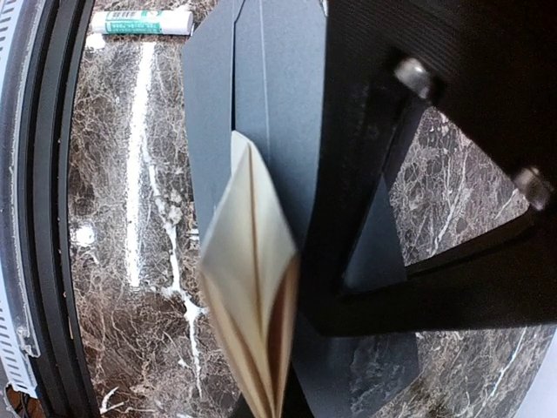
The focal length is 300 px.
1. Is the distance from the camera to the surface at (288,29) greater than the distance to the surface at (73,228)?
no
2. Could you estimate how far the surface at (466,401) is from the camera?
312 millimeters
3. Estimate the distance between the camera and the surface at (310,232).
64 millimeters
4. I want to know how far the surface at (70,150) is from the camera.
206 millimeters
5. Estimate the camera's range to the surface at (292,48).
67 millimeters
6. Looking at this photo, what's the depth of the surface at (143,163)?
216 millimeters
